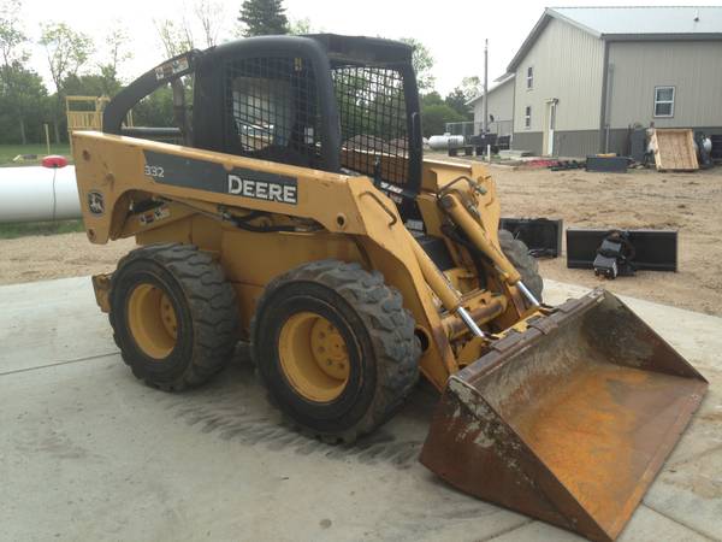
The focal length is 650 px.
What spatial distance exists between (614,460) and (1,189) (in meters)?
9.25

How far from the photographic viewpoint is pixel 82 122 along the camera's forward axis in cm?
2267

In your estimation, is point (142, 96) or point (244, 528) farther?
point (142, 96)

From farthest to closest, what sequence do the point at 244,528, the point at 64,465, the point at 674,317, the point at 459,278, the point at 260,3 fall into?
1. the point at 260,3
2. the point at 674,317
3. the point at 459,278
4. the point at 64,465
5. the point at 244,528

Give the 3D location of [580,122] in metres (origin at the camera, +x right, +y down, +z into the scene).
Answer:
(8.17, -5.53, 24.25)

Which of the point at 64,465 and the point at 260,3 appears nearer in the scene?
the point at 64,465

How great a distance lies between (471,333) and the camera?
351 cm

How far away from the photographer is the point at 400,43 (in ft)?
13.3

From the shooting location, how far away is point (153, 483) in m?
3.02

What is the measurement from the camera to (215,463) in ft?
10.5

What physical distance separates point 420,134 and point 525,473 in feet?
7.99

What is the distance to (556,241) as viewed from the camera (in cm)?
771

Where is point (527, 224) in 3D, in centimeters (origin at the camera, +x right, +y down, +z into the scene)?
(197, -55, 771)

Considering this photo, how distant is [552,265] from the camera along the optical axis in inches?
291

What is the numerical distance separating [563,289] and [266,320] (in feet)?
12.1

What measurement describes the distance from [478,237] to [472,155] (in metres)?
28.2

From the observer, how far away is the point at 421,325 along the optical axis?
329 centimetres

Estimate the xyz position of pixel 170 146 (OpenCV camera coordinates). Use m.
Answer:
(-1.14, -0.74, 3.88)

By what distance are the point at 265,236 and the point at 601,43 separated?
2227 centimetres

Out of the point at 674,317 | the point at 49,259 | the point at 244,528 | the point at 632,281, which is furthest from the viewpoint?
the point at 49,259

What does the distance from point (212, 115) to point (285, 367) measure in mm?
1597

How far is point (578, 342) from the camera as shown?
3854mm

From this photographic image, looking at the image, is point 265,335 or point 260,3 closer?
point 265,335
